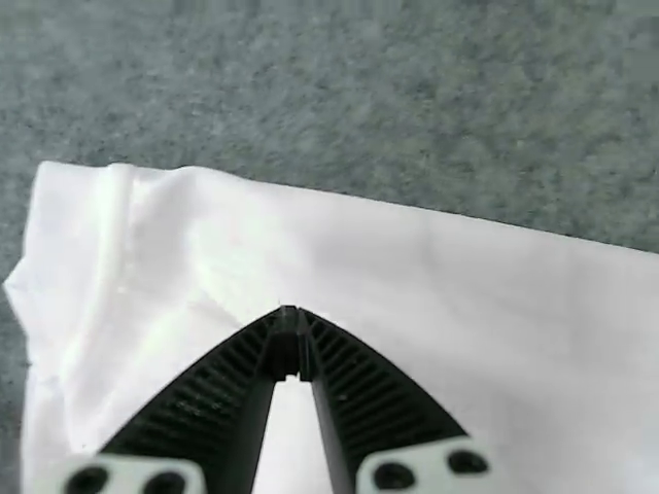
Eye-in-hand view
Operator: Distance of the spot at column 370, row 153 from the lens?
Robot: 16.3 cm
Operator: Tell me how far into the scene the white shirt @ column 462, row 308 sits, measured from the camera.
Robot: 16.9 cm
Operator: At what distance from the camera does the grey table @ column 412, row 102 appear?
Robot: 16.3 cm
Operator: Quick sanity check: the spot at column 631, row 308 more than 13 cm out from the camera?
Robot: yes
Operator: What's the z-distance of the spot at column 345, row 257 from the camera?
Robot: 16.4 cm
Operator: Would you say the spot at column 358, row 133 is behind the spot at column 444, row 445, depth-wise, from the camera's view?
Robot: yes
